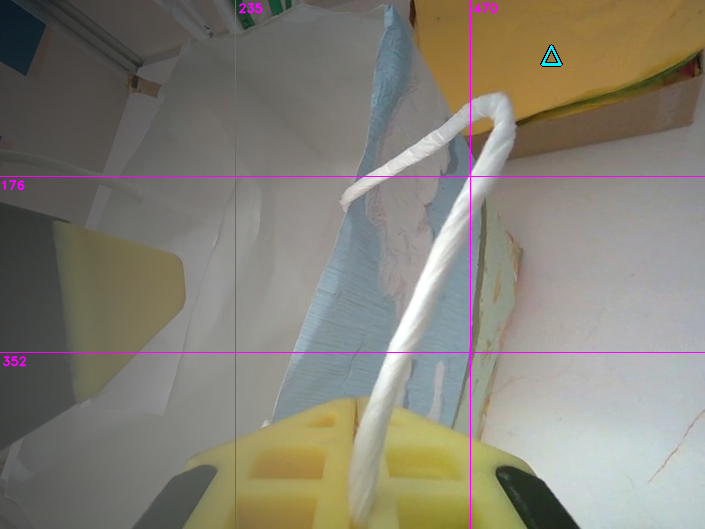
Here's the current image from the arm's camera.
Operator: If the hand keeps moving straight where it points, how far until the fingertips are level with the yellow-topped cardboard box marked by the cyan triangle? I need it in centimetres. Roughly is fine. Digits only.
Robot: 31
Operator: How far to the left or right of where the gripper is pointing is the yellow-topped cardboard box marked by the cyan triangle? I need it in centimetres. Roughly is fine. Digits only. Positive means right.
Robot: +15
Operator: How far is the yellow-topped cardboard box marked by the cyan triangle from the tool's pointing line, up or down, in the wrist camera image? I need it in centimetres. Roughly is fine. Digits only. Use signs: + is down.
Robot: -7
